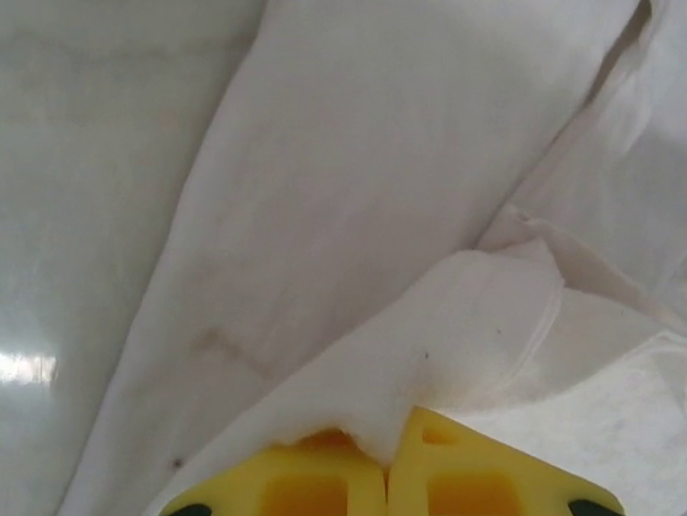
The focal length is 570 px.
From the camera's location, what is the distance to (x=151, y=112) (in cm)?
13.8

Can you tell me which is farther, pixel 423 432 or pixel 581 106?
pixel 581 106

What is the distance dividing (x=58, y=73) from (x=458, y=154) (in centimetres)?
11.3

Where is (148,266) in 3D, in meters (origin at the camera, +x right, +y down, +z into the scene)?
(-0.051, 0.002, 0.154)

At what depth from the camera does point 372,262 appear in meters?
0.184

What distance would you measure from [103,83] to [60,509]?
0.124m

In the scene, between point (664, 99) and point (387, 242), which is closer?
point (387, 242)

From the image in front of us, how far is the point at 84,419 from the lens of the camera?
16.6 cm

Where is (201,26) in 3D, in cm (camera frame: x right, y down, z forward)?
(-3.3, -5.4, 13.3)

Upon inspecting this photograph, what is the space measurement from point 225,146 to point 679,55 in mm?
173

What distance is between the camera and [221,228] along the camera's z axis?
0.517 feet

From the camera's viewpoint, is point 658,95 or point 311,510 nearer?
point 311,510

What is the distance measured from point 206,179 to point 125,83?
30 mm

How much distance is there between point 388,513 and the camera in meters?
0.063

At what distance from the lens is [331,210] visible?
169 mm

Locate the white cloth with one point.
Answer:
(478, 313)

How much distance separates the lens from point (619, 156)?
21.2 cm

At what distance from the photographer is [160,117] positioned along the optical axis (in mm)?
139
